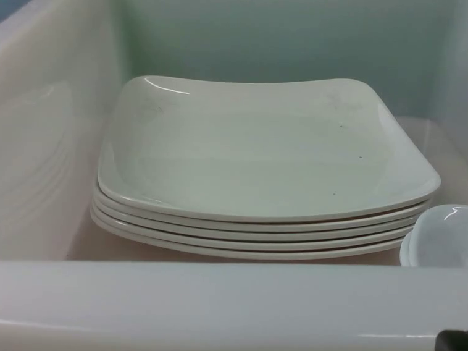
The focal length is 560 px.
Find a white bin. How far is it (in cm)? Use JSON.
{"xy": [158, 348], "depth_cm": 14.4}
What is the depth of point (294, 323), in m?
0.144
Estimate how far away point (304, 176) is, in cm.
41.6
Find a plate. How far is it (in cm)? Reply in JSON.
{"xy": [226, 151], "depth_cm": 44.7}
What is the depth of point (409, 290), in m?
0.150
